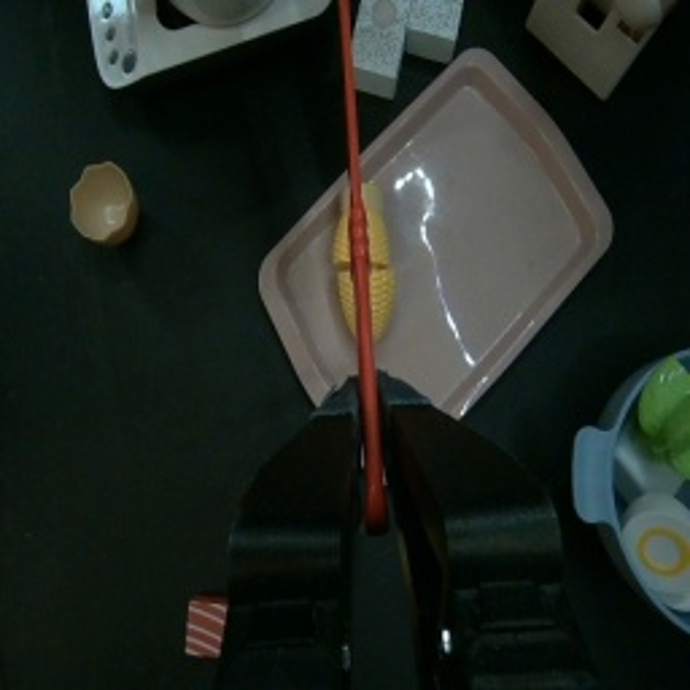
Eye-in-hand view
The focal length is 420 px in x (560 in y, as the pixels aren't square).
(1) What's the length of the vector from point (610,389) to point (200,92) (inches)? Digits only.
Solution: 14.6
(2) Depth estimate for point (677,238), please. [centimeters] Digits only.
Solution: 31.5
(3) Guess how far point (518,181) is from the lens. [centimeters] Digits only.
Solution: 32.9
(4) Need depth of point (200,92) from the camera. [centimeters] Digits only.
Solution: 36.2
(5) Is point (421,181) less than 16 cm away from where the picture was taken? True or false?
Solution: false
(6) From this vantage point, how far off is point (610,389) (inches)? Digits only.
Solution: 11.8
